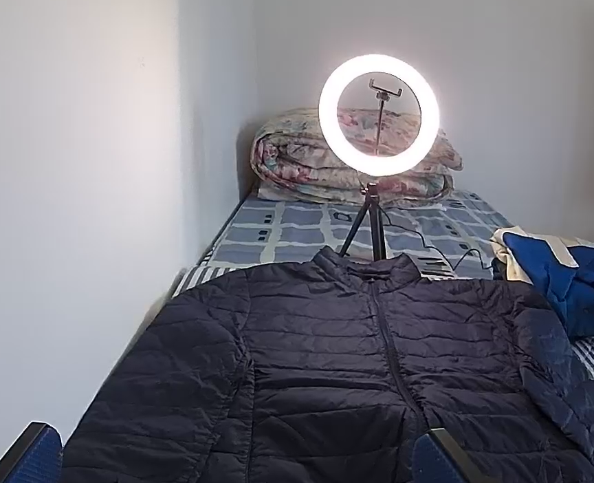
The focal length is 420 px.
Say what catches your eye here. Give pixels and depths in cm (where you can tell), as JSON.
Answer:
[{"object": "navy puffer jacket", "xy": [342, 425], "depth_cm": 46.3}, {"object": "ring light", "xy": [378, 117]}, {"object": "rolled quilt", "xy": [300, 161], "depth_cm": 144.9}]

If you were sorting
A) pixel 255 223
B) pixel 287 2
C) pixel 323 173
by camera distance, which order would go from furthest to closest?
pixel 287 2, pixel 323 173, pixel 255 223

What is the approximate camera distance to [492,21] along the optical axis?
1.657 m

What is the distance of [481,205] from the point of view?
169.6cm

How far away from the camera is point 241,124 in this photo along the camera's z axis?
1497mm

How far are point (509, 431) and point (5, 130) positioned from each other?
2.186 ft

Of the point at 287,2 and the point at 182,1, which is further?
the point at 287,2

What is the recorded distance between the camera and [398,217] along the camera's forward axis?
139.2cm

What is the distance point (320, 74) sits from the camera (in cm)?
178.8

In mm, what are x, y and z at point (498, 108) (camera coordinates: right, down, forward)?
(971, -659, 1800)

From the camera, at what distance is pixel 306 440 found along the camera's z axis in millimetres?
453

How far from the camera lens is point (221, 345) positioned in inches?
23.23

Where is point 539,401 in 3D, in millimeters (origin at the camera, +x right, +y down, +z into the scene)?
(353, 204, 497)

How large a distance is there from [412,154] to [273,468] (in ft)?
2.347

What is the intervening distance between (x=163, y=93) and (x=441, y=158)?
3.251ft

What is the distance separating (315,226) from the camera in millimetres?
1257

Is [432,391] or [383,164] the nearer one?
[432,391]

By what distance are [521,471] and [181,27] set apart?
0.975 metres
